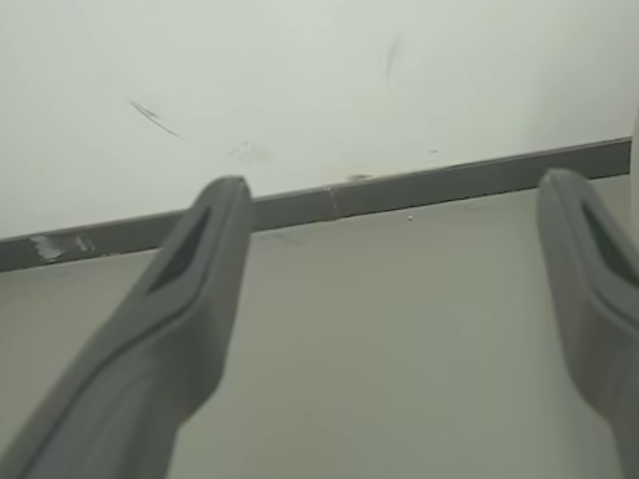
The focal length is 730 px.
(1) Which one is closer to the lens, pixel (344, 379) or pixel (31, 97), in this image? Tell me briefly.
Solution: Comparing pixel (344, 379) and pixel (31, 97), the smaller distance from the camera belongs to pixel (344, 379).
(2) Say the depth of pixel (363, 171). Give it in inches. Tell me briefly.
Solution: Seen from the camera, pixel (363, 171) lies at a depth of 33.1 inches.
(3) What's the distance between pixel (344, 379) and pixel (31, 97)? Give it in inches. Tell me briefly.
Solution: Pixel (344, 379) and pixel (31, 97) are 18.4 inches apart.
